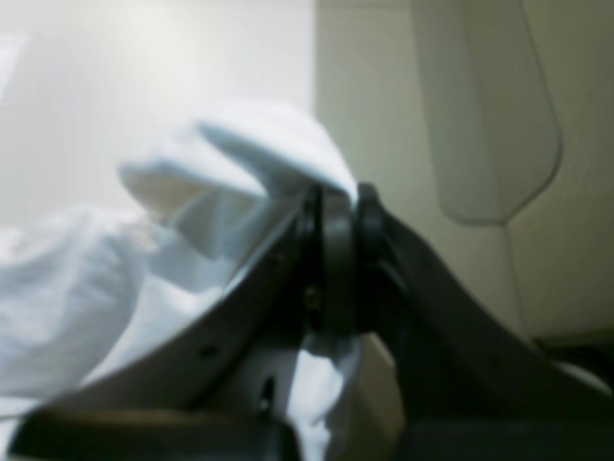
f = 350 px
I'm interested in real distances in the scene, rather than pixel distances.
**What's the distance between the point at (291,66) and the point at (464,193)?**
21.6 centimeters

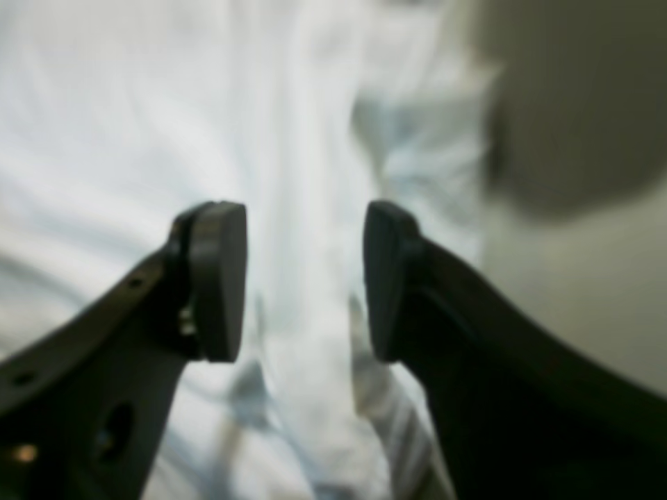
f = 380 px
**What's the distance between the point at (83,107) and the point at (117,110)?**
3.2 centimeters

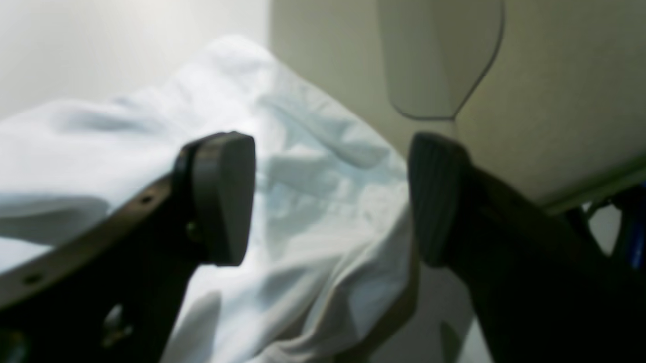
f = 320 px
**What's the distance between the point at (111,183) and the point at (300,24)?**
20.9 centimeters

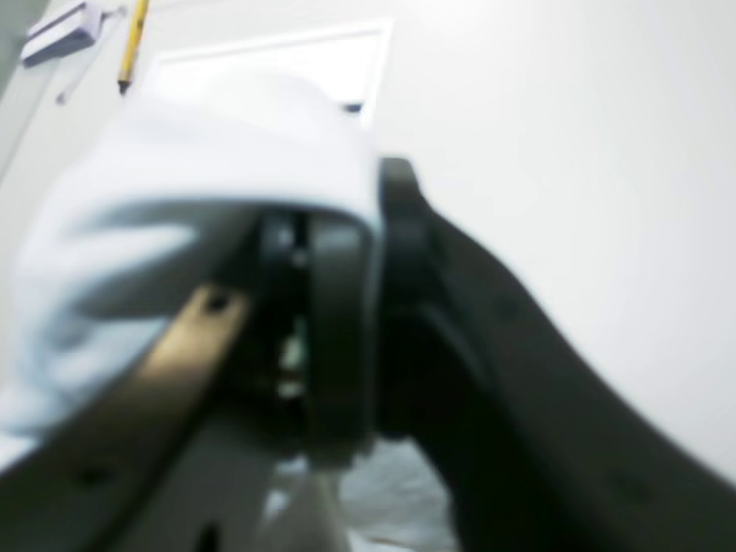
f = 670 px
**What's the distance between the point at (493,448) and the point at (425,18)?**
41.0 centimeters

